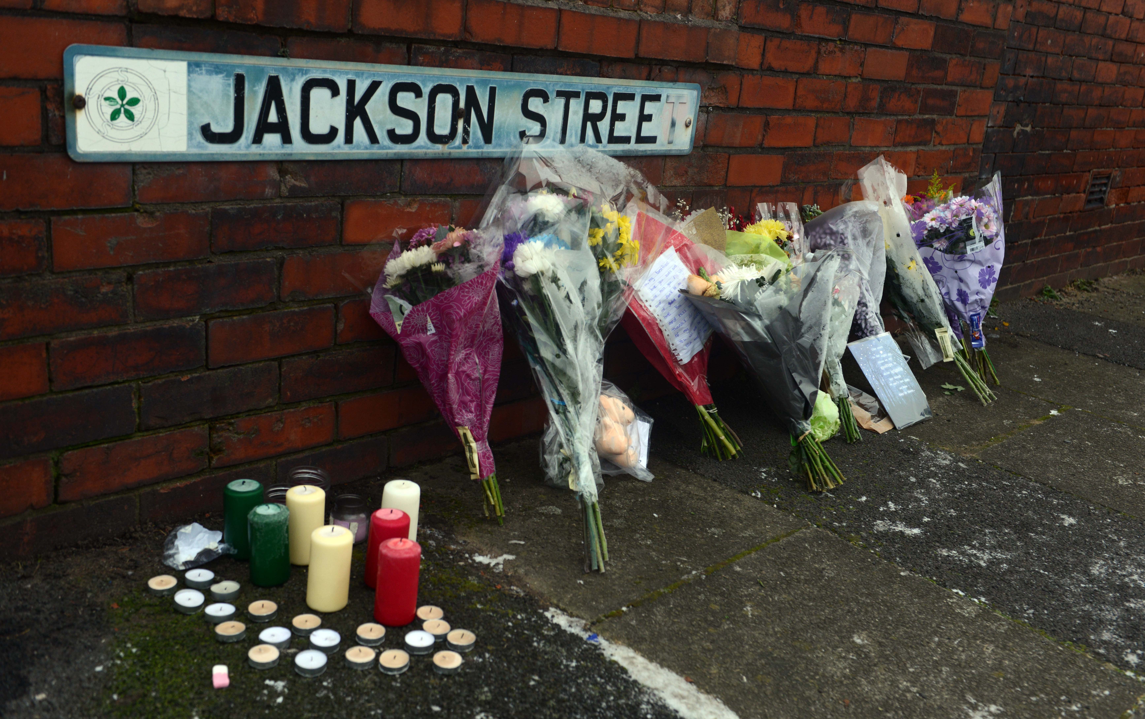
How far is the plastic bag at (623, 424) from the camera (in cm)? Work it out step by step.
Endpoints: (609, 381), (611, 475)
Actual span ≈ 26.8 cm
Span in the image = √((611 − 609)² + (475 − 381)²) = 94 px
Focal length ≈ 940 px
Distance = focal length × actual span / span in the image = 940 × 26.8 / 94 = 268.0 cm
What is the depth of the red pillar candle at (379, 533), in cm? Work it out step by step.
Endpoints: (384, 508), (373, 589)
Actual span ≈ 17.3 cm
Span in the image = √((384 − 373)² + (589 − 508)²) = 82 px
Distance = focal length × actual span / span in the image = 940 × 17.3 / 82 = 198.3 cm
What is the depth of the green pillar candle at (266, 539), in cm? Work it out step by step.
Endpoints: (268, 503), (270, 586)
Actual span ≈ 17.4 cm
Span in the image = √((270 − 268)² + (586 − 503)²) = 83 px
Distance = focal length × actual span / span in the image = 940 × 17.4 / 83 = 197.1 cm
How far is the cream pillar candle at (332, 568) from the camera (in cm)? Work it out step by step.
Endpoints: (333, 525), (325, 612)
Actual span ≈ 17.7 cm
Span in the image = √((333 − 325)² + (612 − 525)²) = 87 px
Distance = focal length × actual span / span in the image = 940 × 17.7 / 87 = 191.2 cm
